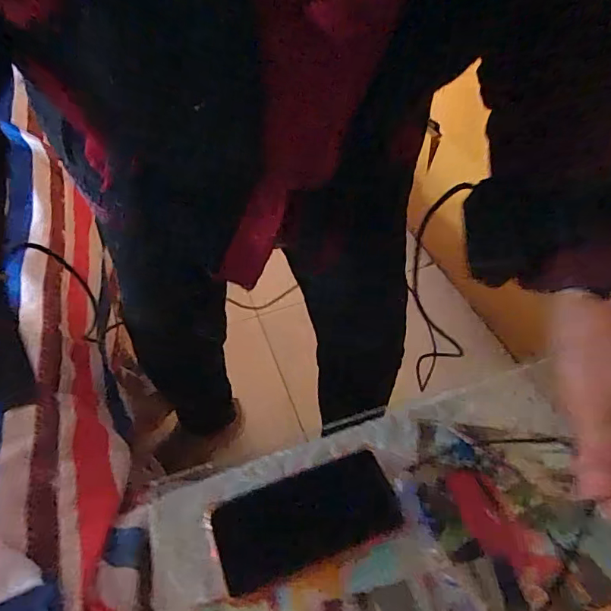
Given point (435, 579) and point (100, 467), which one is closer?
point (435, 579)

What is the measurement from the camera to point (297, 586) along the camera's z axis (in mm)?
377

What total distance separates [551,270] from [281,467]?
28.4 cm

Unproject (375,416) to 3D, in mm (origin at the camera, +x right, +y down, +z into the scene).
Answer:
(68, 108, 474)

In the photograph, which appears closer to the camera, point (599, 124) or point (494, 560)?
point (599, 124)

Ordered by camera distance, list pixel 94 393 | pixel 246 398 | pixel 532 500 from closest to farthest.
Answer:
pixel 532 500 → pixel 94 393 → pixel 246 398

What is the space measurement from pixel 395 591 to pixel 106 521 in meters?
0.254

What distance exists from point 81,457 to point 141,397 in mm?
339

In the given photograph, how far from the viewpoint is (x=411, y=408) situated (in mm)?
478

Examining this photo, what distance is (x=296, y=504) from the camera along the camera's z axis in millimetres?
420

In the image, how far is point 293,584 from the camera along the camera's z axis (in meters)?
0.379

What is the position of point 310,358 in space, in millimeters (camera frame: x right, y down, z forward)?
(11, 110, 1004)

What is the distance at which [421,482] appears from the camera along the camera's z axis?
1.397ft

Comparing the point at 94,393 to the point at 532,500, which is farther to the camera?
the point at 94,393

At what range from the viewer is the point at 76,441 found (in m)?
0.491

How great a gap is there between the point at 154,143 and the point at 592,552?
47.6 centimetres

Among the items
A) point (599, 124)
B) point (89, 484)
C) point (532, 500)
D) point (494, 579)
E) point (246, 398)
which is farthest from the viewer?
point (246, 398)

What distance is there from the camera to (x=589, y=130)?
283 millimetres

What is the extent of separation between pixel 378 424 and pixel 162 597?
0.228 metres

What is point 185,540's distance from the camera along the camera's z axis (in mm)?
405

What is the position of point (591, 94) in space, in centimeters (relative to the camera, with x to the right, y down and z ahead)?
(16.7, -12.3, 28.2)

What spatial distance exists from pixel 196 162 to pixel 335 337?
1.145 ft

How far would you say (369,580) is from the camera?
0.381 meters
